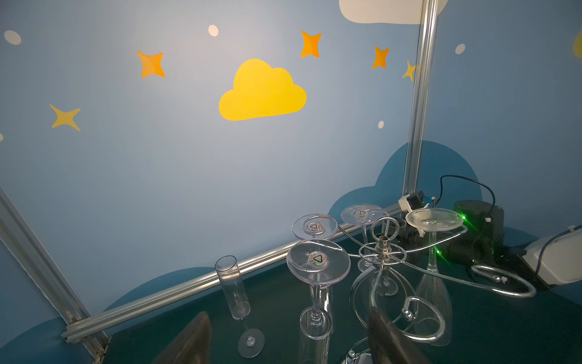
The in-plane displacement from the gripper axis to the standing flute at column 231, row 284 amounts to 10.9 centimeters left and 23.8 centimeters down.
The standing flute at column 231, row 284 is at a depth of 41.8 centimeters.
